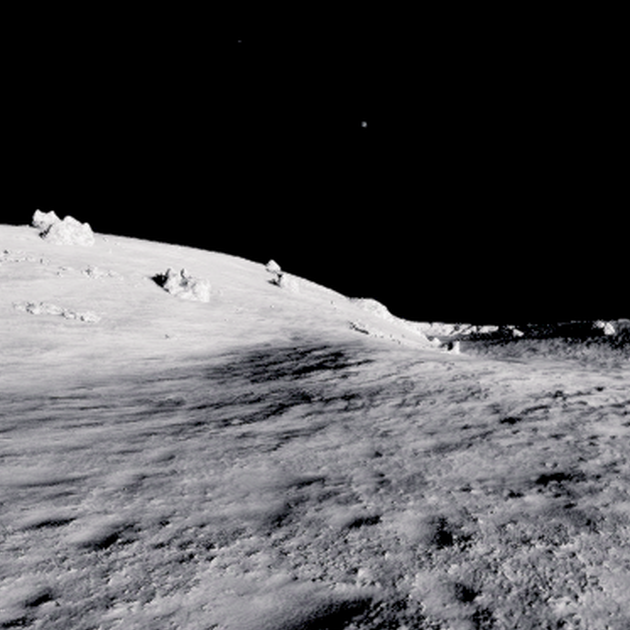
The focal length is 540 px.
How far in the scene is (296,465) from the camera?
33.0ft

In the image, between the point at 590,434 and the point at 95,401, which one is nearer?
the point at 590,434

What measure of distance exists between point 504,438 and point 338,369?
14403 millimetres

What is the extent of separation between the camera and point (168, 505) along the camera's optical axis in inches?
306

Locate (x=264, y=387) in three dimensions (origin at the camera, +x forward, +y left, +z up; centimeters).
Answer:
(2133, 208, -291)

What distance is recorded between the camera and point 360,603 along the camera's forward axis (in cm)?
516

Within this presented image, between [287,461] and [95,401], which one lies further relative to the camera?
[95,401]

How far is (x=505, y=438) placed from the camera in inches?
486

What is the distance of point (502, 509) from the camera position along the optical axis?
25.8 feet

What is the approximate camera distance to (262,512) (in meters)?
7.55

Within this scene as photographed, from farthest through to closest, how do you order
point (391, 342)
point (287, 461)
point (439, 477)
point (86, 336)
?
point (391, 342) > point (86, 336) > point (287, 461) > point (439, 477)

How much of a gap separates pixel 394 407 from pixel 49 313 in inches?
1373

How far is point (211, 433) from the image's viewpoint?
12.9 meters

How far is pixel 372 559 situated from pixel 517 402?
12.0m

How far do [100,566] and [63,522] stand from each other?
5.08 feet

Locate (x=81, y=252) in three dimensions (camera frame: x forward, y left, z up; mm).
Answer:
(66959, 29888, 7856)

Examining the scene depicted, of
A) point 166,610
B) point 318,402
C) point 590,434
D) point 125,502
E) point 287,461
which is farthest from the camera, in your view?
point 318,402

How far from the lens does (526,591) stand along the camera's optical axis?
5.50 meters

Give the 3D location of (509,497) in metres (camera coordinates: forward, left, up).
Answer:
(8.40, -2.90, -2.77)

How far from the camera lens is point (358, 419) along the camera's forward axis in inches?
573

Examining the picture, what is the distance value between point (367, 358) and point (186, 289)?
112ft

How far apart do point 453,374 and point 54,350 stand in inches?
943

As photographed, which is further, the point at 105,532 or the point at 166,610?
the point at 105,532
